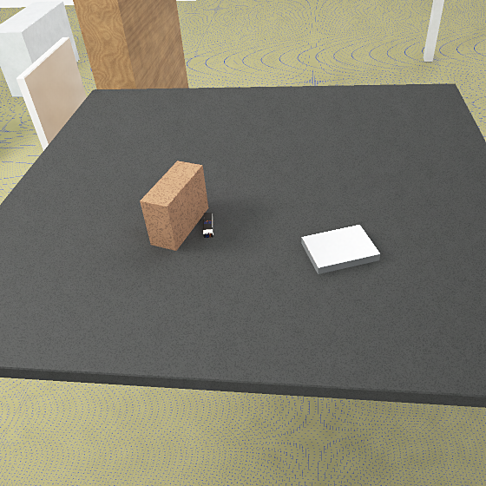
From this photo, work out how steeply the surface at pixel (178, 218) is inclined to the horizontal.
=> 90°.
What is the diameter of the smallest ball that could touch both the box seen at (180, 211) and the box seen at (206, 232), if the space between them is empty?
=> 0.2 inches.
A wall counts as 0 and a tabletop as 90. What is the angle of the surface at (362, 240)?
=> 90°.
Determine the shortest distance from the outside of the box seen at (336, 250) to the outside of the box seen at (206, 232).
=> 6.9 inches.
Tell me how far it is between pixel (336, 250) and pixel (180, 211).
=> 11.8 inches.
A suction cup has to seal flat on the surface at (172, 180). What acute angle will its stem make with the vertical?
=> 0°.
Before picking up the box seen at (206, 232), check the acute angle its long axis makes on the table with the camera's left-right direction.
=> 87°.
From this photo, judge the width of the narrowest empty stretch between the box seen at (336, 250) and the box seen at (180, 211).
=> 8.7 inches.
